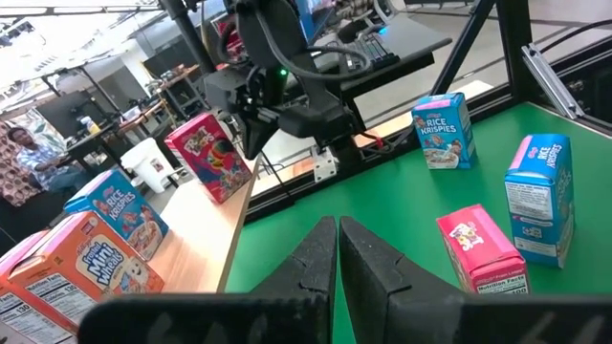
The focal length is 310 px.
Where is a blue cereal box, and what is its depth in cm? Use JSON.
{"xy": [538, 175], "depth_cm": 27.7}
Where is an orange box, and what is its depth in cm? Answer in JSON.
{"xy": [81, 267], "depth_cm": 28.2}
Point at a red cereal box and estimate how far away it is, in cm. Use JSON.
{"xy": [490, 266], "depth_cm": 23.4}
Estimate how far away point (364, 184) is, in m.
0.609
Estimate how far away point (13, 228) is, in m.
4.026
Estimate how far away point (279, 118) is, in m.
0.379
